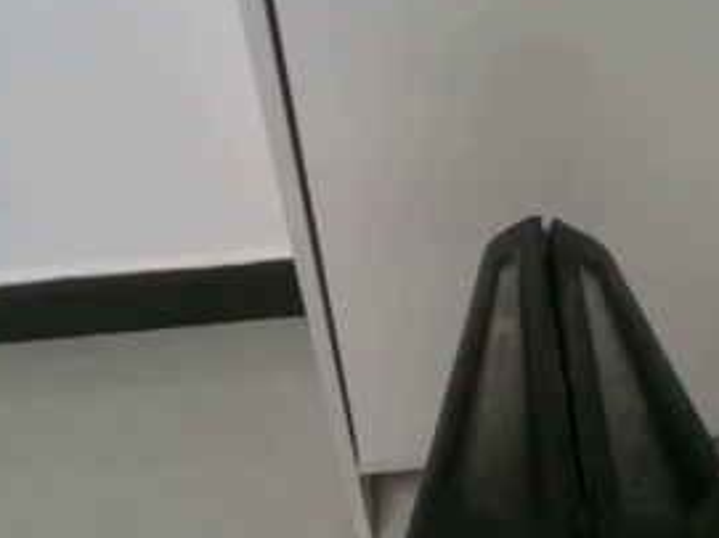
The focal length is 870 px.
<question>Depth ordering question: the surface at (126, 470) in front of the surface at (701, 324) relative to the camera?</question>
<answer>Nope</answer>
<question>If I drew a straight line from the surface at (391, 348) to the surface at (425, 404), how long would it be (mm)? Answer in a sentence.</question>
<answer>The real-world distance between the surface at (391, 348) and the surface at (425, 404) is approximately 45 millimetres.</answer>
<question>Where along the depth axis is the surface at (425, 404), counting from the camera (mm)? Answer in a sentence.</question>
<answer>The picture puts the surface at (425, 404) at a depth of 405 millimetres.</answer>
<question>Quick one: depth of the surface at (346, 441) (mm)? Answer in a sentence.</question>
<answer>The z-distance from the camera to the surface at (346, 441) is 421 millimetres.</answer>
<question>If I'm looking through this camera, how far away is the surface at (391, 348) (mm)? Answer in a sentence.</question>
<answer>Along the camera's viewing axis, the surface at (391, 348) is 375 millimetres out.</answer>
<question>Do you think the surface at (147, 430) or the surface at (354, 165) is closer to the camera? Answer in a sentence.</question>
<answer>Checking the surface at (147, 430) against the surface at (354, 165), the one with less depth is the surface at (354, 165).</answer>
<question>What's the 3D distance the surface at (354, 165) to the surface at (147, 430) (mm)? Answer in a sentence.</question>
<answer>A straight line from the surface at (354, 165) to the surface at (147, 430) would be 361 millimetres long.</answer>
